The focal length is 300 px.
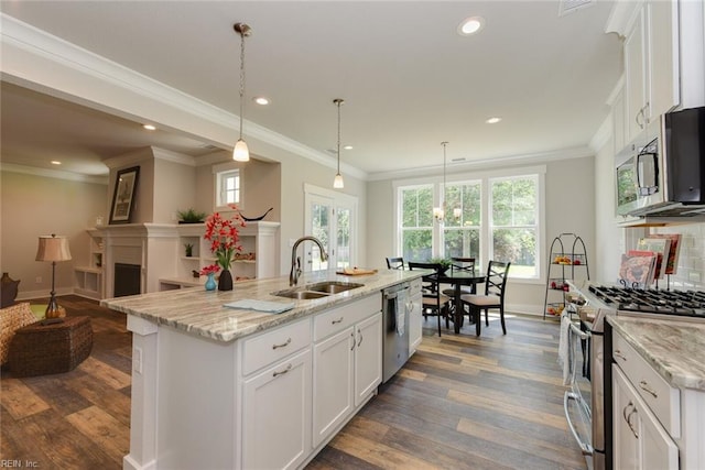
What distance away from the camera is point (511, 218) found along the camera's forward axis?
548cm

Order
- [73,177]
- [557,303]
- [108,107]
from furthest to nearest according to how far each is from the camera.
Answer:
[73,177] → [557,303] → [108,107]

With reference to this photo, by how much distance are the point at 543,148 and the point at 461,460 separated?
4808mm

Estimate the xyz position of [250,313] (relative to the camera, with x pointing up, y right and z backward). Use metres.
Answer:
(-0.40, -0.52, -1.57)

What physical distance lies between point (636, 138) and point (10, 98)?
214 inches

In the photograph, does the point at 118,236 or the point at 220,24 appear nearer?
the point at 220,24

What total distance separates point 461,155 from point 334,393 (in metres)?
4.60

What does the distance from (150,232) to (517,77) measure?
5.42 m

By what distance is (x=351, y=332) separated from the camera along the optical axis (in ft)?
6.97

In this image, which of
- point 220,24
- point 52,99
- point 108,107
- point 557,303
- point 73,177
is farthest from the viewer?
point 73,177

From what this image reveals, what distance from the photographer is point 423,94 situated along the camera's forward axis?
305 cm

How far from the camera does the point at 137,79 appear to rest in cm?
272

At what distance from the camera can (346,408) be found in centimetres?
205

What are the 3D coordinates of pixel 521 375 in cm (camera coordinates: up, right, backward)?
(-135, 162, -291)

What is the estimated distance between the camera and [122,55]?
2428 mm

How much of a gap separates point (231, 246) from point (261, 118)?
6.96 ft

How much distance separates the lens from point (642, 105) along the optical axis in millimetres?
1705

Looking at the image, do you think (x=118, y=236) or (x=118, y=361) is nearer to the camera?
(x=118, y=361)

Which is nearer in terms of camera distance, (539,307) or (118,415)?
(118,415)

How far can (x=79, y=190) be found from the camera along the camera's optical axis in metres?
7.07

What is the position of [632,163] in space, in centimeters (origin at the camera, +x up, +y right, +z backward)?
(43, 169, -183)

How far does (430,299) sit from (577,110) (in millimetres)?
2861

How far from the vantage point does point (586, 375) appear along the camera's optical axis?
1.76m
